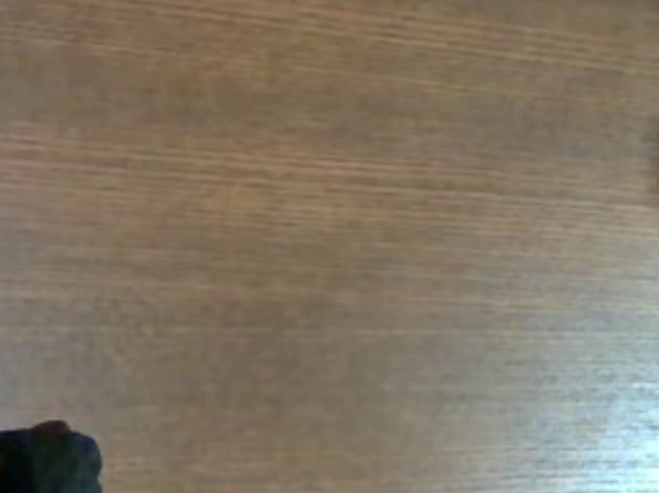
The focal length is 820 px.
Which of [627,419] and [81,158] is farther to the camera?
[627,419]

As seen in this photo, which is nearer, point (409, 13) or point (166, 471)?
point (409, 13)

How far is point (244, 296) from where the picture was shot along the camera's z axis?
26.0cm

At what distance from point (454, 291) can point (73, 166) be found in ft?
0.39

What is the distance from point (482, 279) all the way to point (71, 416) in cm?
13.0

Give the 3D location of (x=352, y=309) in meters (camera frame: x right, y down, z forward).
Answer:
(0.008, 0.019, 0.263)

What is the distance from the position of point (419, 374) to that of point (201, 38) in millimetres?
124

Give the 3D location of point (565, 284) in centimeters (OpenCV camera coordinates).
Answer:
(7.8, 1.3, 26.3)

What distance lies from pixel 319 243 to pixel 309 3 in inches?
2.85

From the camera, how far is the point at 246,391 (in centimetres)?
26.8

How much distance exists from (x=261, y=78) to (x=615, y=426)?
16.7 cm

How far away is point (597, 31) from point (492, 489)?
158 millimetres

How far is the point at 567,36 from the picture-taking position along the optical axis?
24.4 centimetres

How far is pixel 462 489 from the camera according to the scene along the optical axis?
279mm

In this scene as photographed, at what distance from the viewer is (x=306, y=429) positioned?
27.2cm

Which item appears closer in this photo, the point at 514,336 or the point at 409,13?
the point at 409,13

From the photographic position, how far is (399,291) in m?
0.26

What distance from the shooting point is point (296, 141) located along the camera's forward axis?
9.82 inches

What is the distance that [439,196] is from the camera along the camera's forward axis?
0.836 ft

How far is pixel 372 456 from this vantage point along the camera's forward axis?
275mm

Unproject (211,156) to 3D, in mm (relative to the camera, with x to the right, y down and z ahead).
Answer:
(-33, -27, 250)
